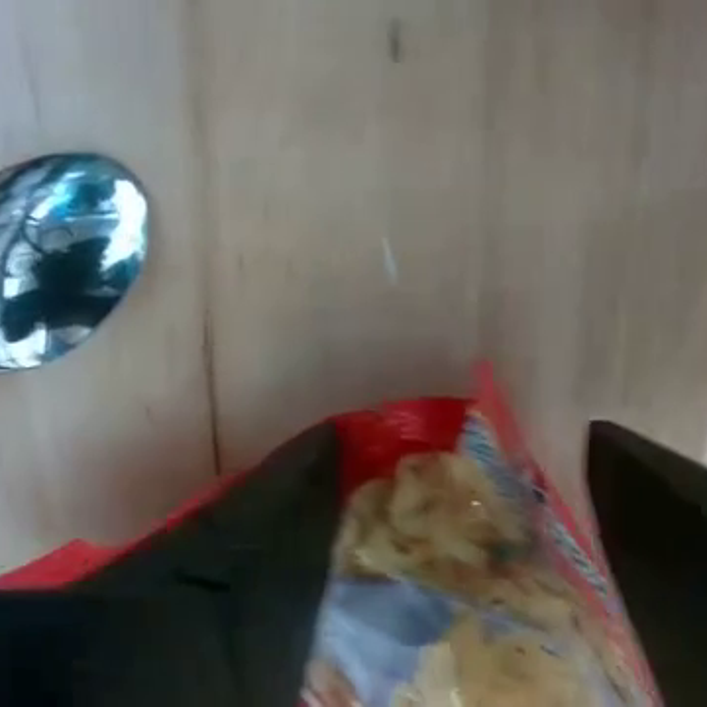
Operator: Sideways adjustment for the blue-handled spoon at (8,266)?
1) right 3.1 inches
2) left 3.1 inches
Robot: 2
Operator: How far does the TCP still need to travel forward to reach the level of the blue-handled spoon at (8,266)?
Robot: 0.3 inches
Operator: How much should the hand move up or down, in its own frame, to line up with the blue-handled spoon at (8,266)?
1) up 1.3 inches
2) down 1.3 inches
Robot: 1
